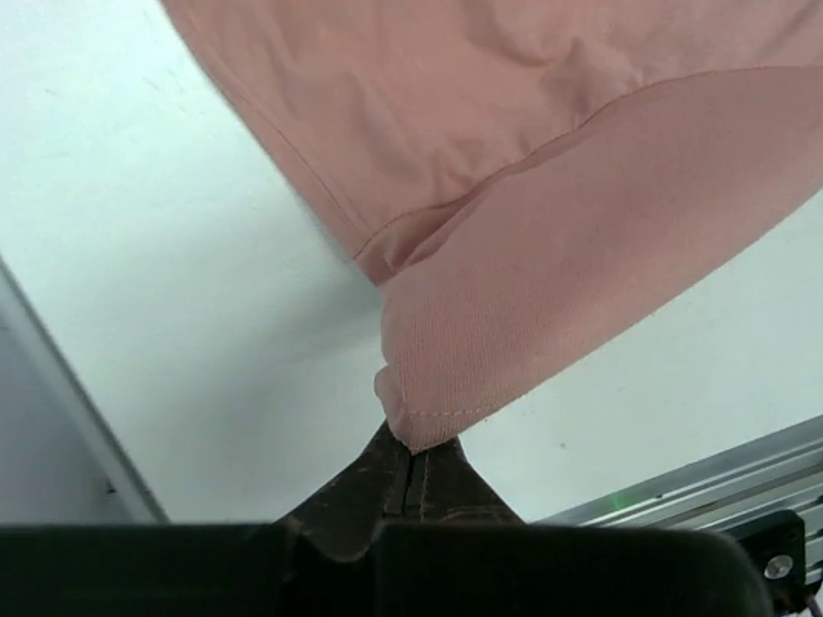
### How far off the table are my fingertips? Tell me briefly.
The tips are 14.9 centimeters up.

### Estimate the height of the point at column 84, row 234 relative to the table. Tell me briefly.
Its height is 0.0 centimeters.

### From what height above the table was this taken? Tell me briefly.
The camera is at 27.9 centimeters.

